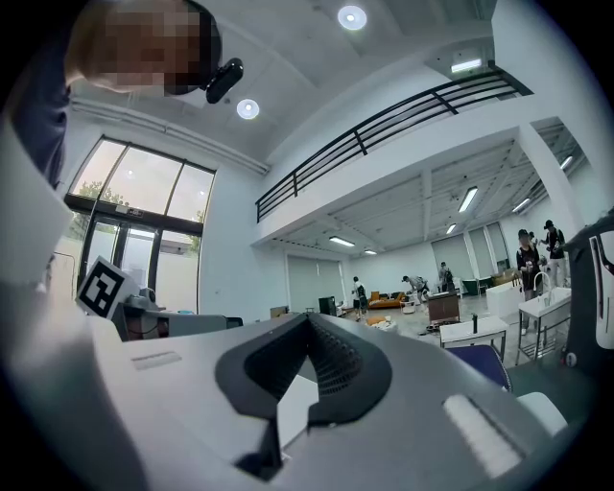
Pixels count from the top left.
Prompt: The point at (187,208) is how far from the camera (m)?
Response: Estimated at 2.828 m.

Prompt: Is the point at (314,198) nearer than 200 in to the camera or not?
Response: yep

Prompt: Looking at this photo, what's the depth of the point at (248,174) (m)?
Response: Maybe 4.033 m.

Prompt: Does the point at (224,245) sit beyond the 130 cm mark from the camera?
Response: yep

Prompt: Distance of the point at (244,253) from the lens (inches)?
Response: 131.9 in.

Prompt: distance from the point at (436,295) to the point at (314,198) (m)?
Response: 3.639 m

